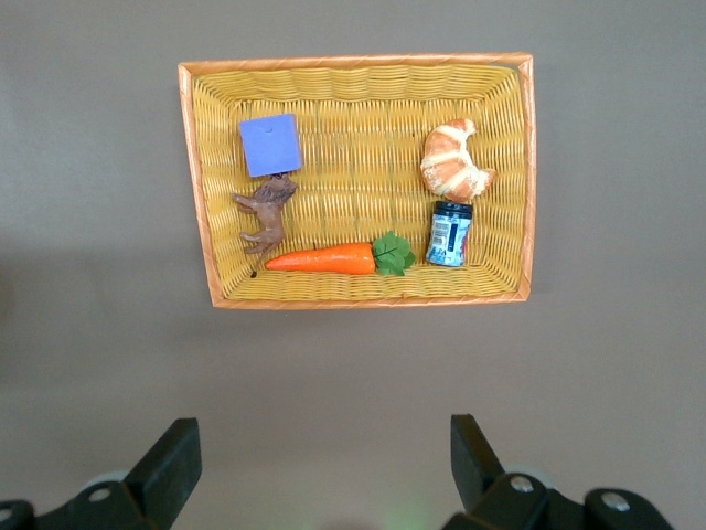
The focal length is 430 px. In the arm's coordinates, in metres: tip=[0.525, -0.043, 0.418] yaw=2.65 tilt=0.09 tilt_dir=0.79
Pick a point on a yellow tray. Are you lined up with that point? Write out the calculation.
Yellow tray: pixel (366, 110)
Where the gripper would land: (351, 251)
Gap right in the picture ≈ 0.019 m
Gap up in the picture ≈ 0.175 m
Picture right, in the arm's axes = (cos(yaw), sin(yaw)) = (cos(2.65), sin(2.65)) = (-0.882, 0.472)
Picture up, in the arm's axes = (-sin(yaw), cos(yaw)) = (-0.472, -0.882)
Move = gap right · picture right + gap up · picture up = 0.019 · (-0.882, 0.472) + 0.175 · (-0.472, -0.882) = (-0.099, -0.145) m
New position = tip + move = (0.525, -0.043) + (-0.099, -0.145) = (0.426, -0.188) m
Length of the move = √((-0.099)² + (-0.145)²) = 0.176 m
Lined up (within 0.02 m)? 0.176 ≥ 0.02, so no
